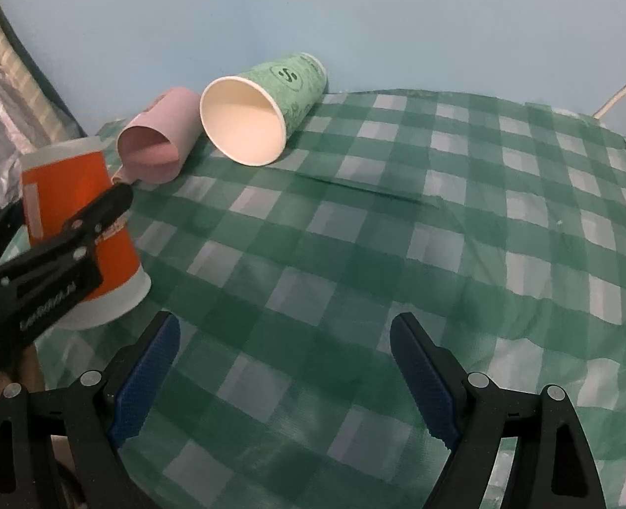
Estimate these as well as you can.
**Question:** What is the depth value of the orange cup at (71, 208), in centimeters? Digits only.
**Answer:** 13.1

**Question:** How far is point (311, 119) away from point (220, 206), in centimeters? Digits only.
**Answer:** 14.1

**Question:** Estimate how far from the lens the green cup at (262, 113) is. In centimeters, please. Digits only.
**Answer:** 28.9

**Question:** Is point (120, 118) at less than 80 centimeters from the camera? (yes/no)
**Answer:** yes

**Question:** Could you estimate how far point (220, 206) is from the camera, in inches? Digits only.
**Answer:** 9.7

